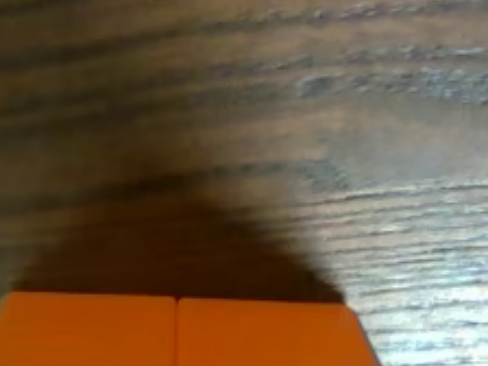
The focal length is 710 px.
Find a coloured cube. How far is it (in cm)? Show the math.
Position in the image: (258, 347)
Opposite edges: (177, 348), (371, 348)
Size in pixels = 371 − 177 = 194 px
Real size ≈ 2.4 cm
Distance = focal length × real size ÷ size in pixels = 710 × 2.4 ÷ 194 = 8.8 cm
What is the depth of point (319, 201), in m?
0.10
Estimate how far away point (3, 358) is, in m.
0.08
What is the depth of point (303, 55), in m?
0.09
